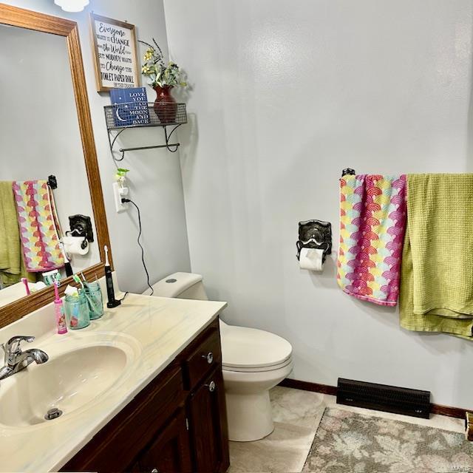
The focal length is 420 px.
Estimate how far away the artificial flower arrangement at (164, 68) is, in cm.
202.1
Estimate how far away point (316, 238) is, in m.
2.12
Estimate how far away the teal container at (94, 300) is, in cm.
160.6
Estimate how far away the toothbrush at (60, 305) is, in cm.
150.7
